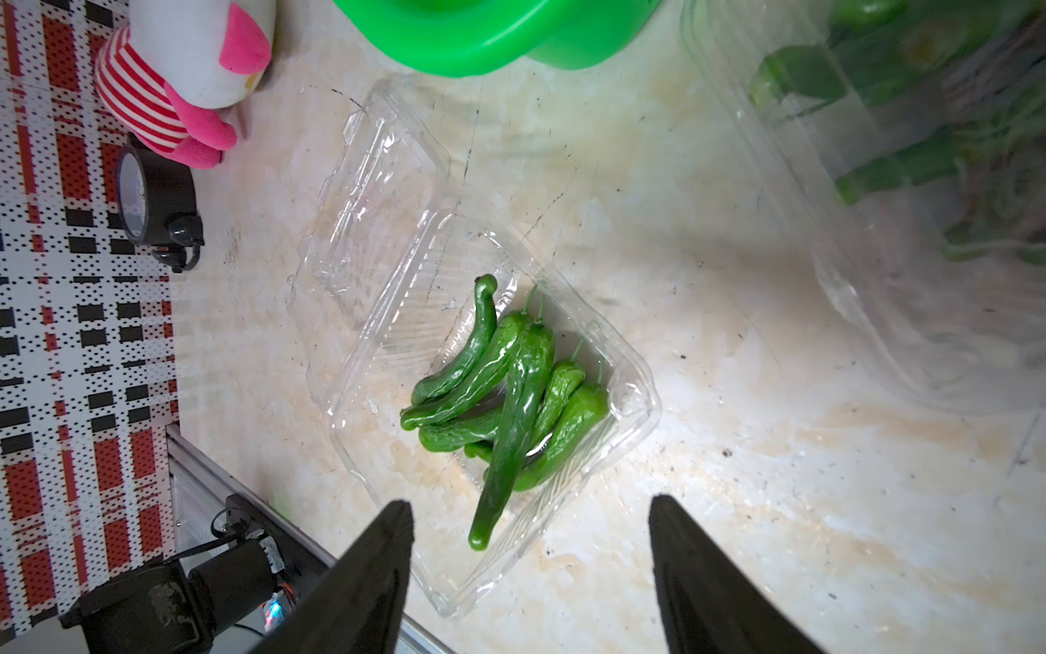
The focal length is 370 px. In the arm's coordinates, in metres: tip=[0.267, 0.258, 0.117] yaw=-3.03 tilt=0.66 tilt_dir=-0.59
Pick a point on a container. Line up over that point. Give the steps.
Container: pixel (405, 239)
Spot straight below the gripper: (635, 416)
Offset right in the image ≈ -0.162 m
Offset up in the image ≈ 0.096 m
Image right, in the arm's axes = (cos(yaw), sin(yaw)) = (cos(-3.03), sin(-3.03)) = (-0.994, -0.111)
Image up, in the arm's axes = (-sin(yaw), cos(yaw)) = (0.111, -0.994)
Move = offset right · image right + offset up · image up = -0.162 · (-0.994, -0.111) + 0.096 · (0.111, -0.994) = (0.172, -0.077) m
Goal = tip + move = (0.267, 0.258) + (0.172, -0.077) = (0.439, 0.181) m
Length of the move = √(0.172² + (-0.077)²) = 0.188 m
Already lined up (within 0.02 m)? 0.188 ≥ 0.02, so no
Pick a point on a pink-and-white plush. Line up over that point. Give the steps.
Pink-and-white plush: pixel (180, 64)
Spot straight below the gripper: (635, 416)
Offset right in the image ≈ -0.318 m
Offset up in the image ≈ 0.217 m
Image right, in the arm's axes = (cos(yaw), sin(yaw)) = (cos(-3.03), sin(-3.03)) = (-0.994, -0.111)
Image up, in the arm's axes = (-sin(yaw), cos(yaw)) = (0.111, -0.994)
Move = offset right · image right + offset up · image up = -0.318 · (-0.994, -0.111) + 0.217 · (0.111, -0.994) = (0.340, -0.180) m
Goal = tip + move = (0.267, 0.258) + (0.340, -0.180) = (0.607, 0.078) m
Length of the move = √(0.340² + (-0.180)²) = 0.385 m
Already lined up (within 0.02 m)? 0.385 ≥ 0.02, so no
